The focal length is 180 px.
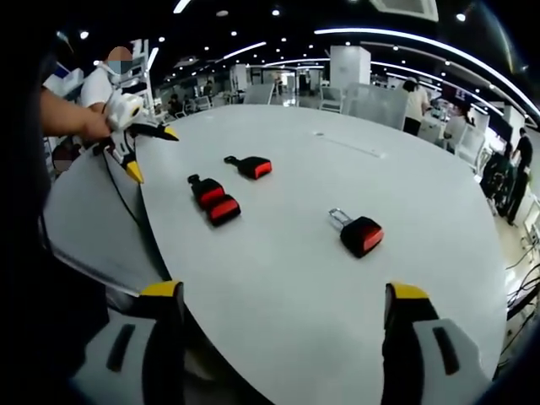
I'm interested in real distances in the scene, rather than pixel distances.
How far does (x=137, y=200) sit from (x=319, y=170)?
461 mm

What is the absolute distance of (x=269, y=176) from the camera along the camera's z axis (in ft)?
1.262

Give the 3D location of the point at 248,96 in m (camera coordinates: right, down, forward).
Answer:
(-0.303, -1.214, 1.691)

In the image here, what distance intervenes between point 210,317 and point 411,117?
2.960m

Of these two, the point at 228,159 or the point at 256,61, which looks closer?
the point at 228,159

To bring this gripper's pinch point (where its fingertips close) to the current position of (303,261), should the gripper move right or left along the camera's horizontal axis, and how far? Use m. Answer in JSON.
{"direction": "right", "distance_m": 0.031}

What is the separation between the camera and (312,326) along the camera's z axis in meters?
0.151

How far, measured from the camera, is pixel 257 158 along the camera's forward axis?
39.5 cm

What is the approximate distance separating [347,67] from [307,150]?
4756mm

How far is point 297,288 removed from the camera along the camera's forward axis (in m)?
0.188

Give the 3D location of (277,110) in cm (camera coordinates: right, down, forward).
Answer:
(0.9, -69.0, 114.9)

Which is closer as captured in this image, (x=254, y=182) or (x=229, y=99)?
(x=254, y=182)

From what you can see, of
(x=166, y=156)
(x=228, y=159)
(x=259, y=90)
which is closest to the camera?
(x=228, y=159)

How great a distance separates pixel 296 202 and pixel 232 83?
6870 mm

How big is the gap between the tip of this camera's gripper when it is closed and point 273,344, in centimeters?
7.7

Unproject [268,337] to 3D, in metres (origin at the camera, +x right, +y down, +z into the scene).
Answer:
(-0.007, 0.132, 0.145)

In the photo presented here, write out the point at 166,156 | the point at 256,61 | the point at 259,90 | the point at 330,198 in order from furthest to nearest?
the point at 256,61 > the point at 259,90 > the point at 166,156 > the point at 330,198

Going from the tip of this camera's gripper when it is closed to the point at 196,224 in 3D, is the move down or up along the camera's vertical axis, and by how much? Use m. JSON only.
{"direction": "up", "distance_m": 0.031}

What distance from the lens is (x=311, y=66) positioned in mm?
4888

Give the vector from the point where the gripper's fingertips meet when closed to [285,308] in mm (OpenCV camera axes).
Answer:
(6, 48, 45)

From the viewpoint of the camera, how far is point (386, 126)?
84.5cm

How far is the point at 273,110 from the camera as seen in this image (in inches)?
45.45

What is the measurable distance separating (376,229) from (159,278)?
0.310 m

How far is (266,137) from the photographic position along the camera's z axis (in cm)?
60.5

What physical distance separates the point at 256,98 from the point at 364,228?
182.3 centimetres

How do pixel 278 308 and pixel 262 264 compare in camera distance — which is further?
pixel 262 264

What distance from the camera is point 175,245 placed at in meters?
0.242
